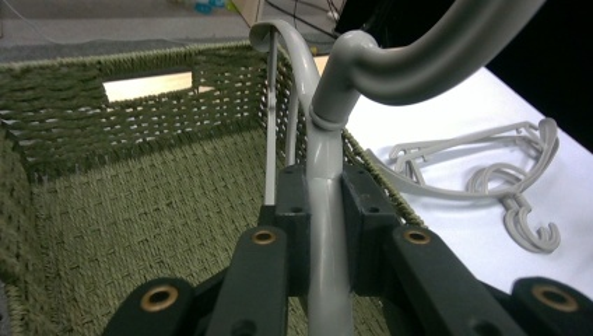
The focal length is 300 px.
Operator: distance from camera to the point at column 483, row 72? In millimeters, please. Answer in JSON.
Robot: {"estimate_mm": 704}
Operator: distance from camera to the basket floor at column 140, row 203? In millimeters, please. Answer in JSON.
Robot: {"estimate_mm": 296}
Operator: distance from camera to the point at column 6, row 171? In millimeters, please. Answer in JSON.
Robot: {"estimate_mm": 221}
